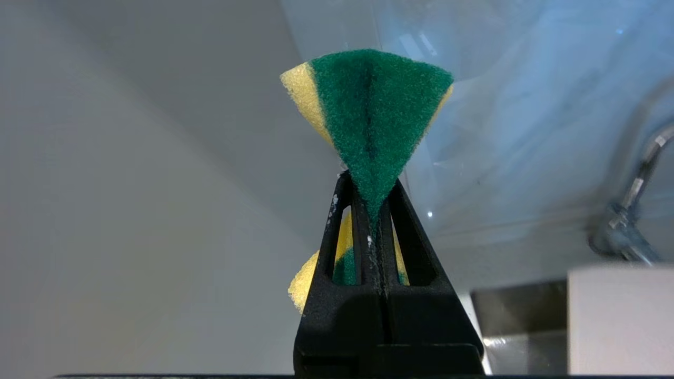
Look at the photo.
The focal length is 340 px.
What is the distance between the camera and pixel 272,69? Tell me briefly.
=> Pixel 272,69 sits about 46.3 centimeters away.
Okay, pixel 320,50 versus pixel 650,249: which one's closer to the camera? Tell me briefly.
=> Pixel 320,50 is nearer.
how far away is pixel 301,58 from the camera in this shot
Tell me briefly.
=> Somewhere near 44.7 centimeters.
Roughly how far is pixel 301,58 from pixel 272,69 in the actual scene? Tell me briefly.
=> Around 4.5 centimeters, point to point.
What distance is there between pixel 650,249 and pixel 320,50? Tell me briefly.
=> About 60.3 centimeters.
